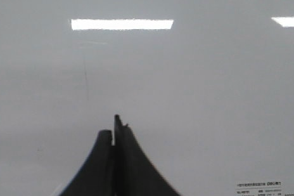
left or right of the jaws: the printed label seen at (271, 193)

Right

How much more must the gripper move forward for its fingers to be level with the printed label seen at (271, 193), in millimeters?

161 mm

